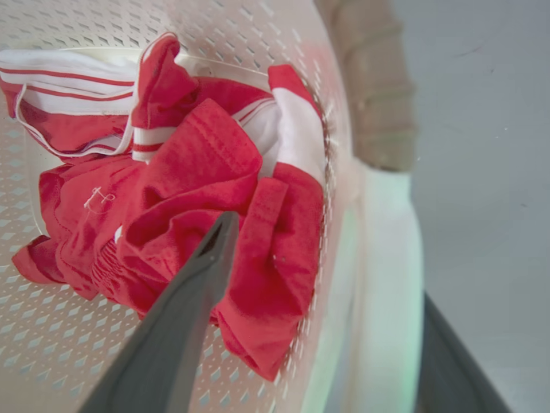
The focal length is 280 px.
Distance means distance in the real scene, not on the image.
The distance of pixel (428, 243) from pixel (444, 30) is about 148 mm.
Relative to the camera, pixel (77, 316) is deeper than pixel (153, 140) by 63 mm.
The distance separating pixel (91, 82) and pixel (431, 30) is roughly 250 mm.
